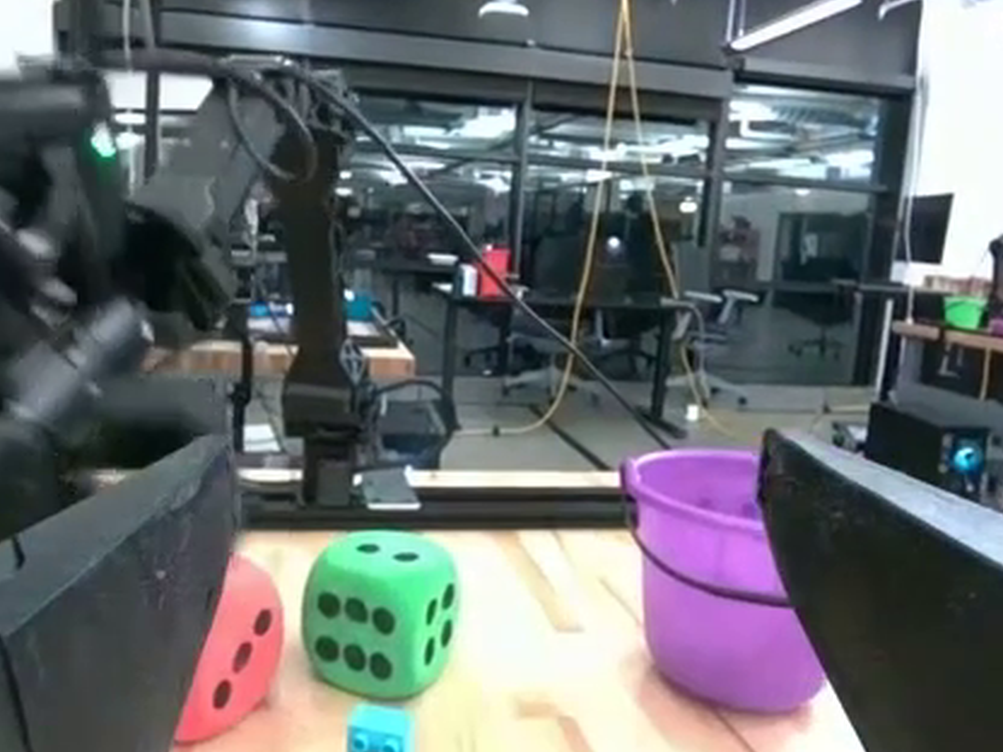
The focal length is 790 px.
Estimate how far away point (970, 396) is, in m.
3.29
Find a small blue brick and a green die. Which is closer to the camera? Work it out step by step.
Small blue brick: pixel (377, 724), depth ≈ 39.9 cm
Green die: pixel (382, 589), depth ≈ 46.5 cm
Depths: 39.9 < 46.5
Closer: small blue brick
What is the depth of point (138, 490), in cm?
8.6
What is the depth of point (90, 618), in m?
0.07
